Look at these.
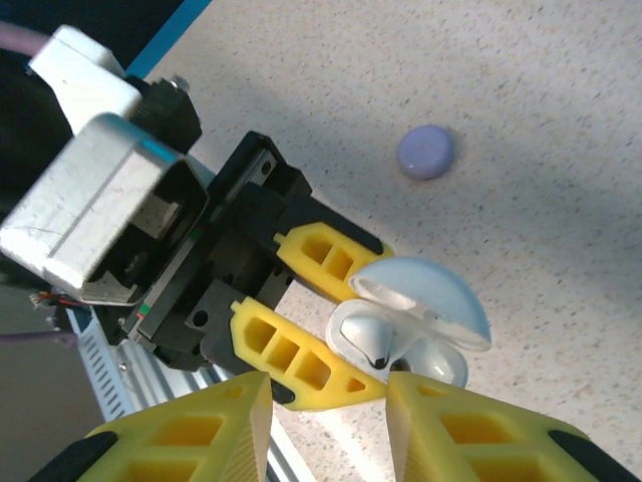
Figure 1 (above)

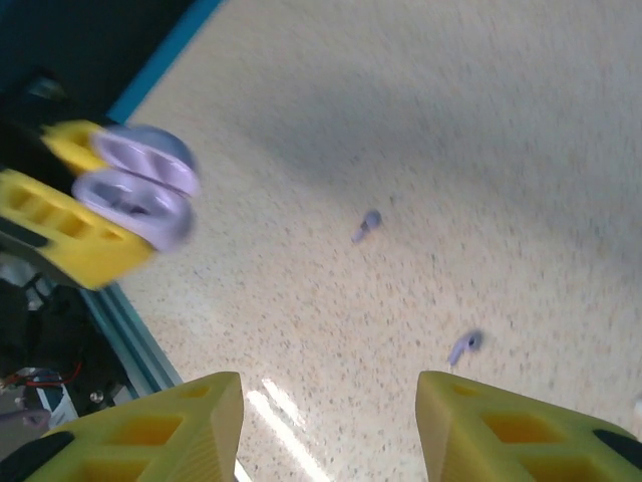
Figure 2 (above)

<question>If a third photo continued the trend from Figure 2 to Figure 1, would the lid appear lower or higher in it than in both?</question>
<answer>lower</answer>
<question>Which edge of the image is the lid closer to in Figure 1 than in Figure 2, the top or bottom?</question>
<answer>bottom</answer>
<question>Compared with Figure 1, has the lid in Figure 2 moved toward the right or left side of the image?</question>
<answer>left</answer>
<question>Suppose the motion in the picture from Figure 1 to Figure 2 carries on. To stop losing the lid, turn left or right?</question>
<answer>left</answer>
